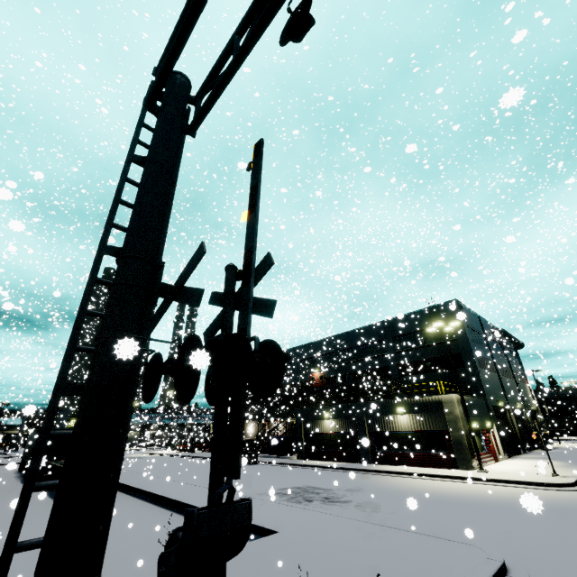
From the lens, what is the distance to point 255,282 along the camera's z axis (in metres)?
4.27

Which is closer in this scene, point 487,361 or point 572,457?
point 572,457

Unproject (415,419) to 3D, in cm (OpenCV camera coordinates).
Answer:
(1020, 1056, 2323)

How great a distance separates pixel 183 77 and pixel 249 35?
2091mm

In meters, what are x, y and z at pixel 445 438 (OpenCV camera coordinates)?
(11.63, 11.10, 21.33)

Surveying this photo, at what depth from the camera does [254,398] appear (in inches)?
1815

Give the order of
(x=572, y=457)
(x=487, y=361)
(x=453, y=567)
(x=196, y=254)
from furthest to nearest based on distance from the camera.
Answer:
1. (x=487, y=361)
2. (x=572, y=457)
3. (x=453, y=567)
4. (x=196, y=254)

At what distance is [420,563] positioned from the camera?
640 cm

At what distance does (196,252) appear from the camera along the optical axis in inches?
154

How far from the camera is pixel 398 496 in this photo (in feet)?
45.9

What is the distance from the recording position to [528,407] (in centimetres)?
3831

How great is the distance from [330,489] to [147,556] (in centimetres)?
1041

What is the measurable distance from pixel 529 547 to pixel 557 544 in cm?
93

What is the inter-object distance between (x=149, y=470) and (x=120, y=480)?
926cm

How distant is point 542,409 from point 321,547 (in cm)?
8818

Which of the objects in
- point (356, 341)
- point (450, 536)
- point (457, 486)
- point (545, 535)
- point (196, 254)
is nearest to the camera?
point (196, 254)

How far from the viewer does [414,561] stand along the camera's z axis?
6.54 m

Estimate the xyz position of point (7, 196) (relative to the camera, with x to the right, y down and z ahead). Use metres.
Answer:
(-3.50, -1.14, 3.60)

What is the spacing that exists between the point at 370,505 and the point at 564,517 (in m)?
6.69

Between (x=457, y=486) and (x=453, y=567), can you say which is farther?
(x=457, y=486)

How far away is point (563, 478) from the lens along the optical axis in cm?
1571

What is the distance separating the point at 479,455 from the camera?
18.9 metres

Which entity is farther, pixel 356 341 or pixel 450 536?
pixel 356 341
